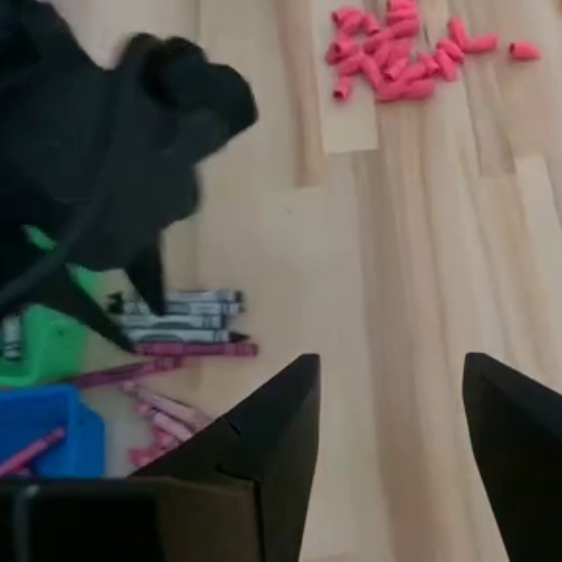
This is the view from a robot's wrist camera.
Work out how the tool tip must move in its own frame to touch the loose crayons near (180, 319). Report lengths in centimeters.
left 12.2, down 8.4 and forward 21.0
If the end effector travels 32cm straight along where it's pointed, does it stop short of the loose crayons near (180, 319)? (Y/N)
N
